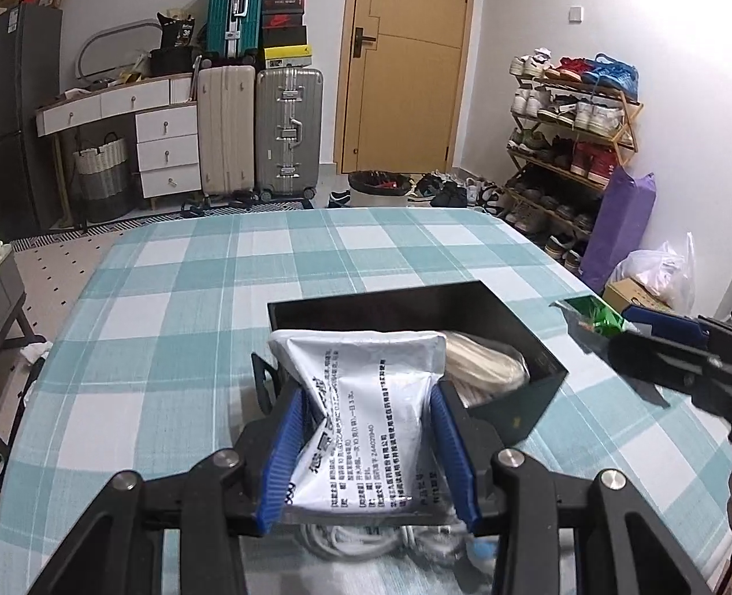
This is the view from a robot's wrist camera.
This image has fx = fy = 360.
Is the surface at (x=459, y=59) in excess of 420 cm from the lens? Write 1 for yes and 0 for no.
0
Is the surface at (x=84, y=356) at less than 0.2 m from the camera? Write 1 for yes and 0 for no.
0
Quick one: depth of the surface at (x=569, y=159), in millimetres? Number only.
1347
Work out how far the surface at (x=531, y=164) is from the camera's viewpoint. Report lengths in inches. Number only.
69.0
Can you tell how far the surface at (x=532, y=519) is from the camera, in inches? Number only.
2.2
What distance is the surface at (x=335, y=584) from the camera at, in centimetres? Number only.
14.8
